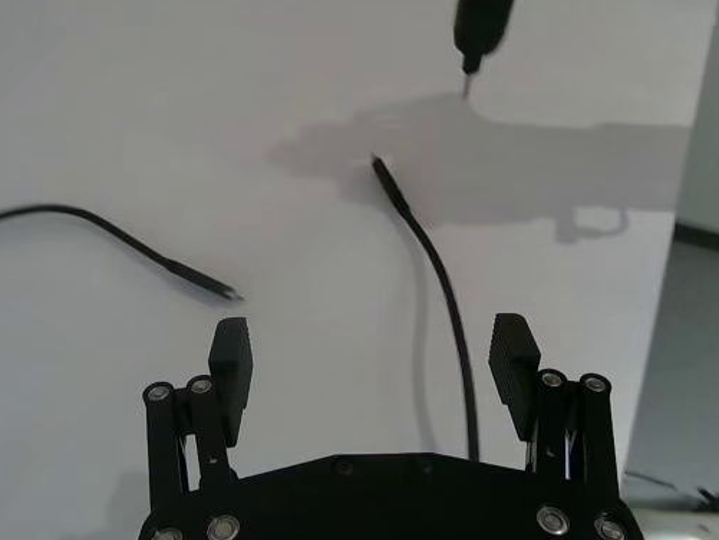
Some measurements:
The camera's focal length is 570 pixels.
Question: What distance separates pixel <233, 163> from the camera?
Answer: 31.5 centimeters

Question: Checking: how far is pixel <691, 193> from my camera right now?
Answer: 134.2 centimeters

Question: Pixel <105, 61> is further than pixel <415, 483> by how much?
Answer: 25.1 centimeters

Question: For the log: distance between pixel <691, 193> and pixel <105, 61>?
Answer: 136.6 centimeters

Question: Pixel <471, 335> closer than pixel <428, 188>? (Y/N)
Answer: Y

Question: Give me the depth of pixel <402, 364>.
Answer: 25.6 centimeters

